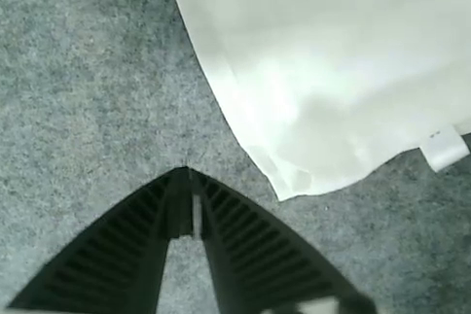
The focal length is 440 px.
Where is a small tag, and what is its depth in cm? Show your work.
Location: (445, 148)
Edge pixels: (425, 157), (462, 139)
Span in the image = √((462 − 425)² + (157 − 139)²) = 41 px
Physical span ≈ 1.6 cm
Depth = focal length × physical span ÷ span in the image = 440 × 1.6 ÷ 41 = 17.2 cm
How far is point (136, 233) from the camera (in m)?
0.10
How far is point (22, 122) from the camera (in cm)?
16.5
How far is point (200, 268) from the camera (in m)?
0.20
